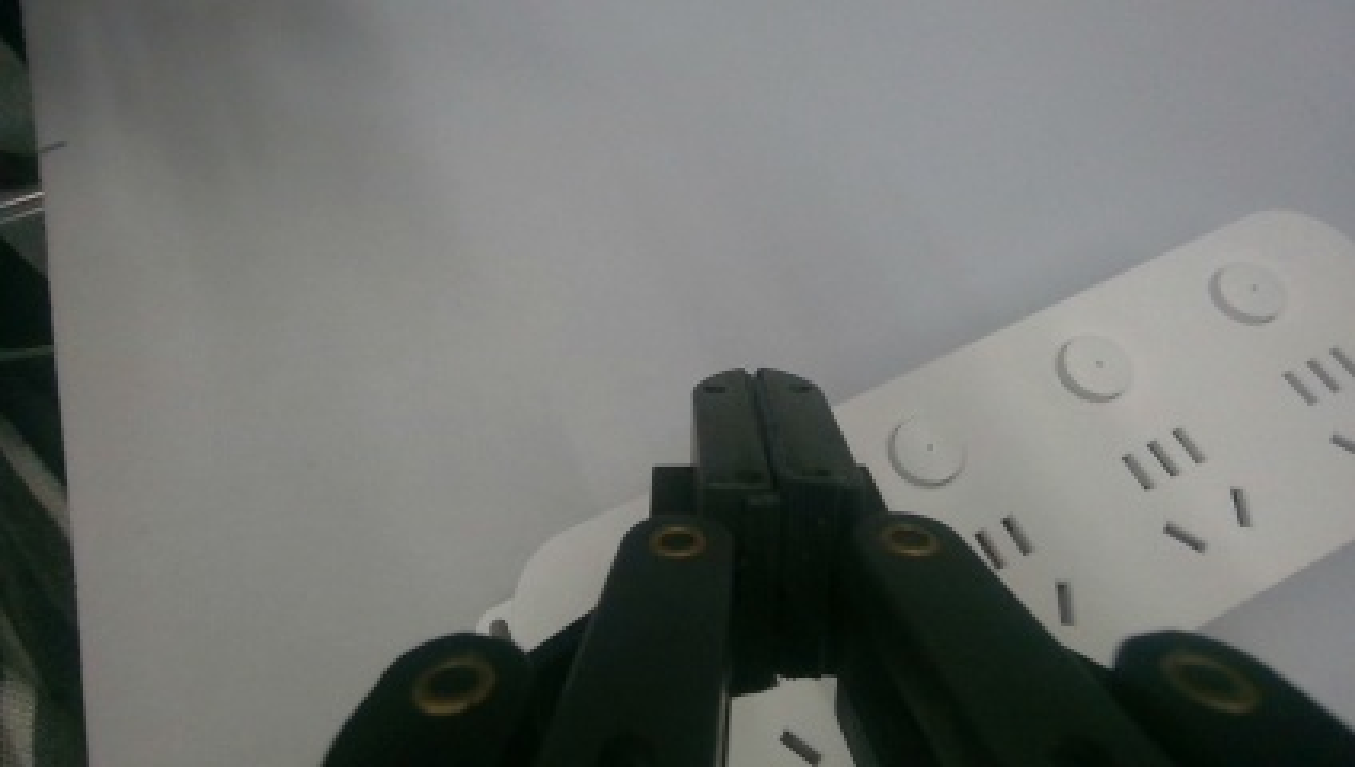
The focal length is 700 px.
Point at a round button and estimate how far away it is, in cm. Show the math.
Position in the image: (1094, 359)
Opposite edges: (1059, 369), (1129, 369)
Apparent size = 1129 - 1059 = 70 px
True size: about 1.5 cm
Distance from the camera = focal length * true size / apparent size = 700 * 1.5 / 70 = 15.0 cm
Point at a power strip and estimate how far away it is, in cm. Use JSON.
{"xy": [1123, 439], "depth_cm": 13.8}
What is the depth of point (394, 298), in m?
0.191
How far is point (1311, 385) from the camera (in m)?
0.141
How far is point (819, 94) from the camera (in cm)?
21.9
